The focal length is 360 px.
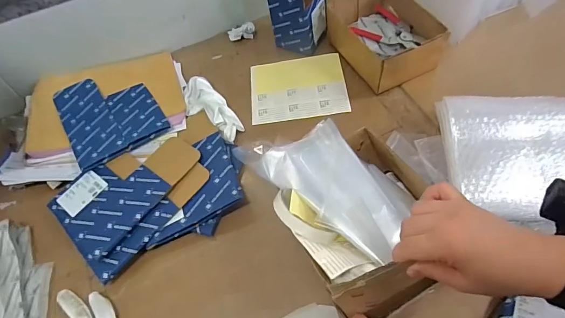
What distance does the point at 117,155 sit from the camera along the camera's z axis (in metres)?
0.650

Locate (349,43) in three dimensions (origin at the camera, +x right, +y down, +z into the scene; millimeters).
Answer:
(131, -224, 699)

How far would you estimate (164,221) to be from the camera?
1.876 ft

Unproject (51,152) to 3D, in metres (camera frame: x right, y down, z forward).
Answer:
(-0.430, -0.012, 0.669)

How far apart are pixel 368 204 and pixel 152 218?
35.3cm

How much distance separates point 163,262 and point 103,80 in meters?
0.431

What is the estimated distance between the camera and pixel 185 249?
22.49 inches

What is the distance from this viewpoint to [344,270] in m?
0.364

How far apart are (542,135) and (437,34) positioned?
24.8cm

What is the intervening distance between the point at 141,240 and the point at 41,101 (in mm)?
405

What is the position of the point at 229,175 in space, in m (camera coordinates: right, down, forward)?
(-0.086, 0.028, 0.591)

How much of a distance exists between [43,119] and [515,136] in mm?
843

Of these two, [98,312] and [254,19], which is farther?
[254,19]

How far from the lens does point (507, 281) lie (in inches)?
10.67

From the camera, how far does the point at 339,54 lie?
754mm

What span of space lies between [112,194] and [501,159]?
61.8 cm

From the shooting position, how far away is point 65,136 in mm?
682

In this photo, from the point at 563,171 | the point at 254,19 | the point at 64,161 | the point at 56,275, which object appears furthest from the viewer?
the point at 254,19

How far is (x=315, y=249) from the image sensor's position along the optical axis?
38.4cm

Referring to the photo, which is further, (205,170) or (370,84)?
(370,84)

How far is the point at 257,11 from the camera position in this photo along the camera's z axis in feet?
2.911

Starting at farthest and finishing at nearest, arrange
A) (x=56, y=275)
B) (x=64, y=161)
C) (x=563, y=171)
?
1. (x=64, y=161)
2. (x=56, y=275)
3. (x=563, y=171)
